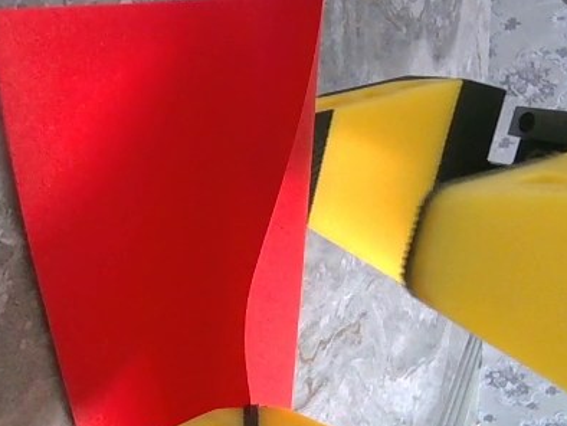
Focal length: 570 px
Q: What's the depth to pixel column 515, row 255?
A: ~2.7in
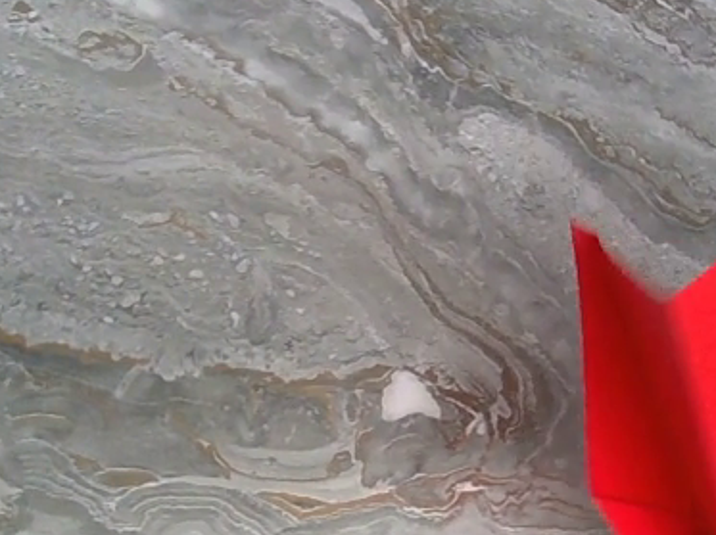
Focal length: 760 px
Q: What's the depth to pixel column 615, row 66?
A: ~14.0in
